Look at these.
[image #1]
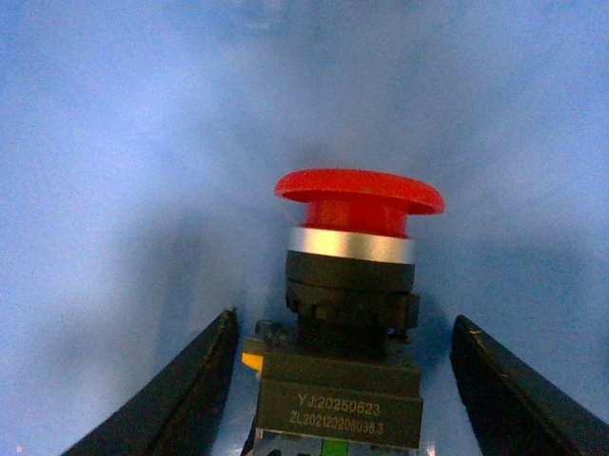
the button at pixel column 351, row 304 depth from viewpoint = 3.3 inches.
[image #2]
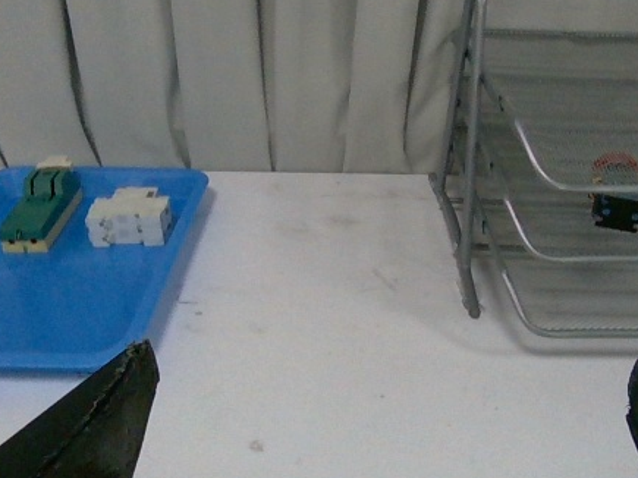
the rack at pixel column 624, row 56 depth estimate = 25.6 inches.
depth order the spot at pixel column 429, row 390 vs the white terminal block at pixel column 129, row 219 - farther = The white terminal block at pixel column 129, row 219.
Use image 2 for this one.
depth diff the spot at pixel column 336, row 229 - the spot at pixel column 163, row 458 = 10.3 inches.
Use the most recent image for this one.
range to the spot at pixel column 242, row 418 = 16.7 inches.
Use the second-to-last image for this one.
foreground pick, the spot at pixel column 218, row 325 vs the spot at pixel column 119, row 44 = The spot at pixel column 218, row 325.
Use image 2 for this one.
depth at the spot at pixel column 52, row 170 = 26.2 inches.
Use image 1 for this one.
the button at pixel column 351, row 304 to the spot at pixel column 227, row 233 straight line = 1.8 inches.
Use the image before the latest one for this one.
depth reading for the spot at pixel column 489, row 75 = 4.6 inches.
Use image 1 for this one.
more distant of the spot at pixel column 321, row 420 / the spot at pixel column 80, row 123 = The spot at pixel column 80, row 123.
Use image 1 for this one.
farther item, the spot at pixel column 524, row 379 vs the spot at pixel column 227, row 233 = The spot at pixel column 227, row 233.
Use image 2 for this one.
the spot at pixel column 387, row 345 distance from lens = 19.5 inches.
